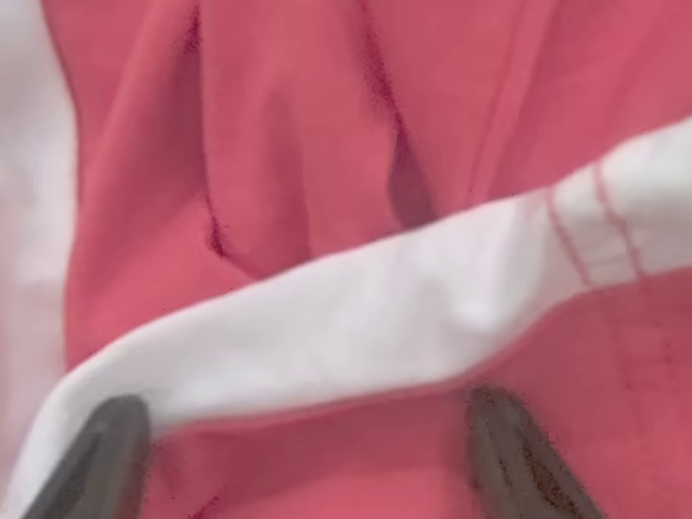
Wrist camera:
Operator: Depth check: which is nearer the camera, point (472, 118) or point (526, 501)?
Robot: Point (526, 501) is the nearer one.
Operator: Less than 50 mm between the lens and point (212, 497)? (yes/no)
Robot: no
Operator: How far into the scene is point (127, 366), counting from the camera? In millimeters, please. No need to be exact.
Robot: Approximately 99 mm.
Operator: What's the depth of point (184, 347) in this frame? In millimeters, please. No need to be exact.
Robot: Approximately 99 mm.
